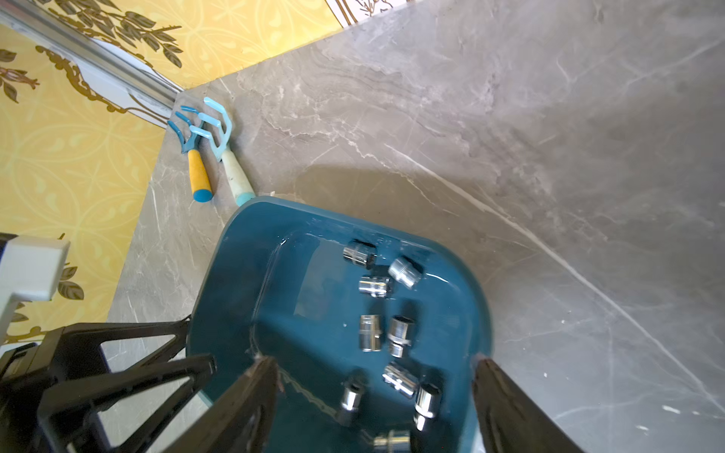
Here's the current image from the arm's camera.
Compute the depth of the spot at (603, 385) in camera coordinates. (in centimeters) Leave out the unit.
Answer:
15.5
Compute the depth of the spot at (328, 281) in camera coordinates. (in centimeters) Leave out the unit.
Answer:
25.8
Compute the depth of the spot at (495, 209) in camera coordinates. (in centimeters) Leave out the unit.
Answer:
20.5
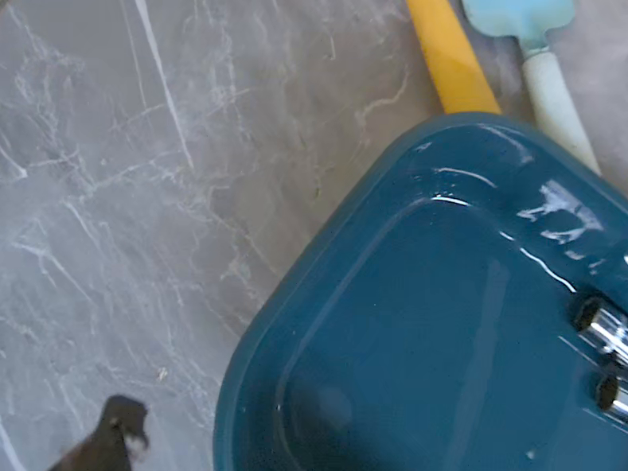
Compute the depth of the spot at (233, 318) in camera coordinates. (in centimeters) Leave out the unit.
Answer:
24.3
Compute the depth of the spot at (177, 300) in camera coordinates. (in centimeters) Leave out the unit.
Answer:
24.4
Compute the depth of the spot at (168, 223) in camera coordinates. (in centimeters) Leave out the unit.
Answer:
24.9
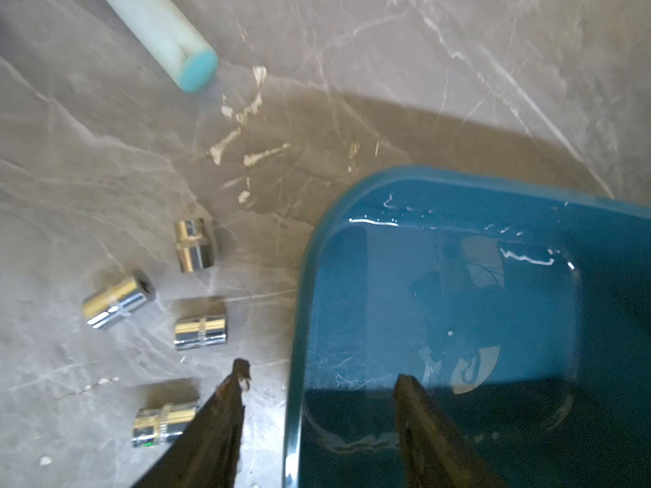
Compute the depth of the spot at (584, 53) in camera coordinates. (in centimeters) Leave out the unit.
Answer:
22.8
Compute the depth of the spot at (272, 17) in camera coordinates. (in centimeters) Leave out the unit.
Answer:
15.8
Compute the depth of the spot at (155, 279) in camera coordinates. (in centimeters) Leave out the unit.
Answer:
14.4
